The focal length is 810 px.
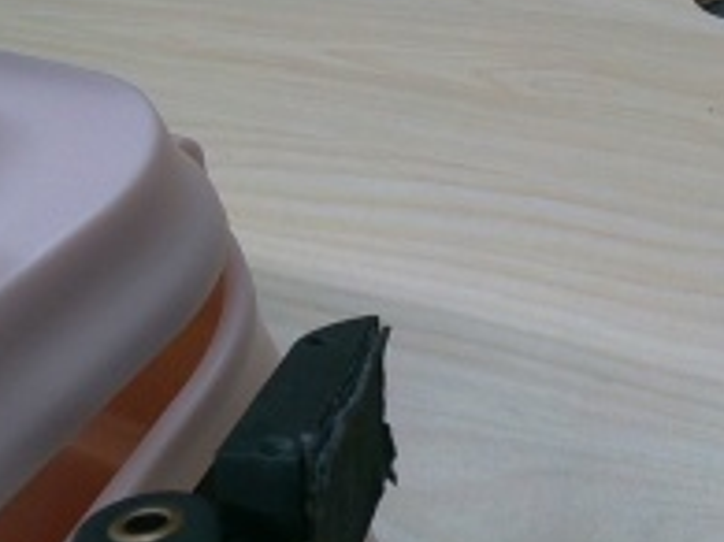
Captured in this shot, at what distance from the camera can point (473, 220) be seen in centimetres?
28.5

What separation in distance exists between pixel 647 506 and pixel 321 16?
27.9 centimetres

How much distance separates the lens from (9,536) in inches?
9.07

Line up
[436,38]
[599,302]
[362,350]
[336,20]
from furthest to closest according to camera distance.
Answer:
[336,20] > [436,38] > [599,302] > [362,350]

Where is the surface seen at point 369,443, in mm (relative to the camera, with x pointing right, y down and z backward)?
(1, 20, -92)

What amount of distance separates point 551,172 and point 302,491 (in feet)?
0.78

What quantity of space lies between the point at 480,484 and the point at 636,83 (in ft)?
0.60

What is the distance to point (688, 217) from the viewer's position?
0.26 m

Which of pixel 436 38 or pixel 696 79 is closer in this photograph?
pixel 696 79

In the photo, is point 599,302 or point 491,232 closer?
point 599,302

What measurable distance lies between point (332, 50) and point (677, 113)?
6.14 inches

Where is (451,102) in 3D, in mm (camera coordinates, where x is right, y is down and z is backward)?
(37, -68, -332)

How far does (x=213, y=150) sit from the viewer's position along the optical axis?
343 mm

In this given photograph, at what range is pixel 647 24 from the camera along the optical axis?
338mm

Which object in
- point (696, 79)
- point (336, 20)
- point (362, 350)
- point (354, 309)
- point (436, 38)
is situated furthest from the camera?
point (336, 20)

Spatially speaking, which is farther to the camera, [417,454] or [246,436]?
[417,454]

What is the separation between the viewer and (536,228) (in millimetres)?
276

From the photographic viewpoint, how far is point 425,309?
0.26m

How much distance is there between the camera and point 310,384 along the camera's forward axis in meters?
0.09

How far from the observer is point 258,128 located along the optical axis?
34.6 centimetres

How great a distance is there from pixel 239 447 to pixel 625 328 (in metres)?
0.19

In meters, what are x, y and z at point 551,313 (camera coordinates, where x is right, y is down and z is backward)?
(0.060, 0.013, -0.251)

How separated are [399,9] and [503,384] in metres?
0.21
